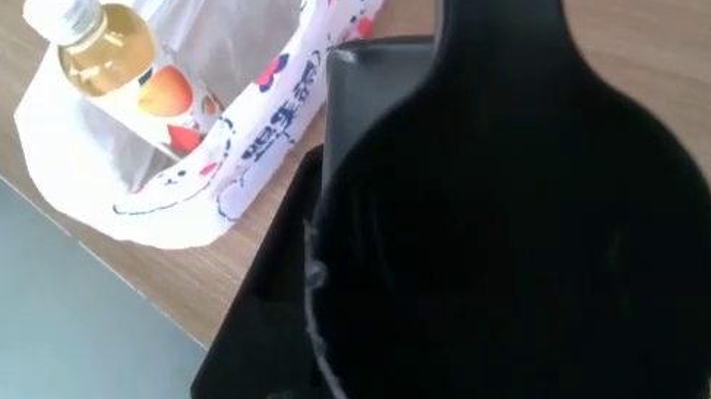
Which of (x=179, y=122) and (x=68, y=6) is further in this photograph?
(x=179, y=122)

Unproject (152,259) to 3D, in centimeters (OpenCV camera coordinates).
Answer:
(-16.7, 4.9, 40.2)

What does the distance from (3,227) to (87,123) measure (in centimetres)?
135.5

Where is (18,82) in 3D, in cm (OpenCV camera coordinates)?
(-38.0, -13.3, 54.2)

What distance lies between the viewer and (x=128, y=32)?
324mm

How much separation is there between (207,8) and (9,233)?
139.1 centimetres

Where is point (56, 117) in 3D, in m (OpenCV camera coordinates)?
(-0.248, -0.068, 0.399)

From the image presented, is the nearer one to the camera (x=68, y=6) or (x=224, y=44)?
(x=68, y=6)

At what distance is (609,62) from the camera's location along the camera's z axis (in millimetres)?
383

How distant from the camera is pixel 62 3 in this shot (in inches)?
11.40

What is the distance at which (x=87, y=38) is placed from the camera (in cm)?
30.1

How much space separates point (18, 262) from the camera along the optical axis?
1.411m

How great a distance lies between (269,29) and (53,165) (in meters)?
0.223

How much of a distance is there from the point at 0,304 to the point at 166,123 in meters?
1.361

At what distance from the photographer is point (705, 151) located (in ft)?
1.097

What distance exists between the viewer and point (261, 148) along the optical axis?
0.371 meters

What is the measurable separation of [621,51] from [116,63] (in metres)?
0.387

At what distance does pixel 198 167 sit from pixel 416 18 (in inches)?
10.02

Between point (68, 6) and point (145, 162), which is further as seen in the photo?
point (145, 162)

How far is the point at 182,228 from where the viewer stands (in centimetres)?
36.3

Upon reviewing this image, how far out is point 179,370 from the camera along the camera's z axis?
1.168 metres
